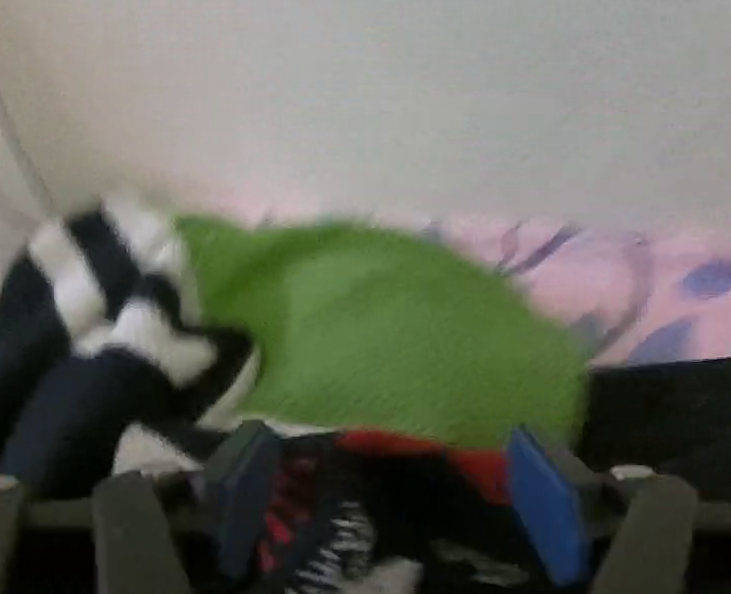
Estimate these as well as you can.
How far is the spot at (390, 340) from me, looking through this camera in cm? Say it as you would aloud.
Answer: Twenty-five centimetres
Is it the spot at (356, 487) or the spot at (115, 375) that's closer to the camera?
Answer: The spot at (356, 487)
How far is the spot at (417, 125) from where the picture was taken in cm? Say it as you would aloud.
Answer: Thirty-seven centimetres
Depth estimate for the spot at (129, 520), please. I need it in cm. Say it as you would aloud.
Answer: Eight centimetres
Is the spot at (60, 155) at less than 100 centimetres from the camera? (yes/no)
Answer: Yes
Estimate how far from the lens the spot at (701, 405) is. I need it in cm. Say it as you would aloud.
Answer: Twenty-three centimetres
